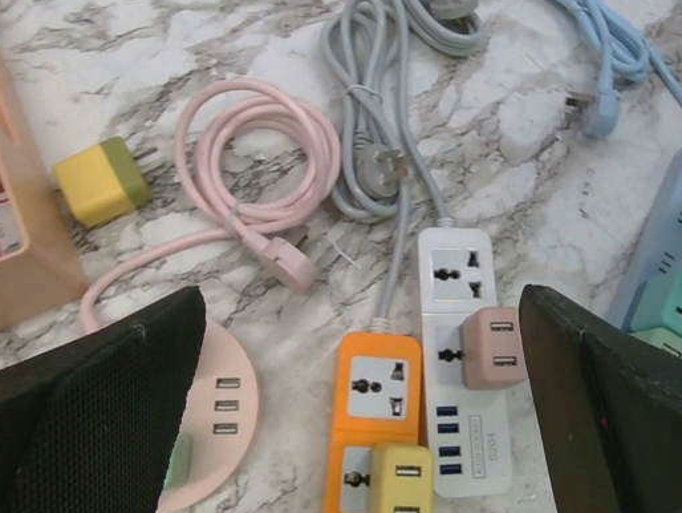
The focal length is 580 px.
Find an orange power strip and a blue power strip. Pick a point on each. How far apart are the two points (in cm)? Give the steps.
Orange power strip: pixel (378, 384), depth ≈ 32.8 cm
Blue power strip: pixel (672, 245), depth ≈ 39.3 cm
Difference in the image plane ≈ 21.4 cm
Depth difference = 39.3 - 32.8 = 6.5 cm
Straight-line distance = √(difference in the image plane² + depth difference²) = √(21.4² + 6.5²) = 22.4 cm
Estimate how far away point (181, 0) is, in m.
0.431
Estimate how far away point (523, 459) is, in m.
0.357
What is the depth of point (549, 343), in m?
0.125
